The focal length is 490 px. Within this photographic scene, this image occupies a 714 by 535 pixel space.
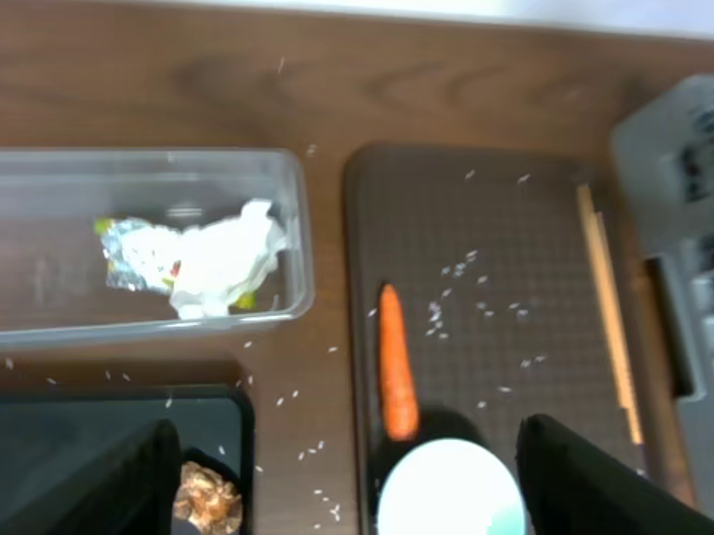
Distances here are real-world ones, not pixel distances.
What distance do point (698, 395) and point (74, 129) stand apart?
650 millimetres

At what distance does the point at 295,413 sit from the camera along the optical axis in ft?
1.39

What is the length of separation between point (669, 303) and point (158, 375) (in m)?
0.51

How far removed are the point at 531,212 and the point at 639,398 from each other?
0.22 m

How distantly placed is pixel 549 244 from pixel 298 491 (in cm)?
35.0

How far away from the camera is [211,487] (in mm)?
371

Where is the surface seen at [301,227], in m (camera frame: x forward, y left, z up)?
(0.372, 0.042, 0.030)

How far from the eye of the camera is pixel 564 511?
0.206 ft

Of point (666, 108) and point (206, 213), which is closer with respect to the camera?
point (206, 213)

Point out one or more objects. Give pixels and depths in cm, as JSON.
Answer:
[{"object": "wrapper", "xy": [136, 251], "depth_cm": 40.2}]

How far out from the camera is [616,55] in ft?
2.07

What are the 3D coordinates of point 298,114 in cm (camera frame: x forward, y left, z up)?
(50.9, 6.1, 15.9)

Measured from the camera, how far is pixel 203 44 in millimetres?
509

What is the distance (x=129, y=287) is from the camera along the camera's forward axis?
16.44 inches

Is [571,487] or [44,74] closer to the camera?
[571,487]

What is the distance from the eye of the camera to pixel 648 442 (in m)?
0.48

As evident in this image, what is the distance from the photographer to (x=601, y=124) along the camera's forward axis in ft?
1.94

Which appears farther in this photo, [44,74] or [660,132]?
[660,132]
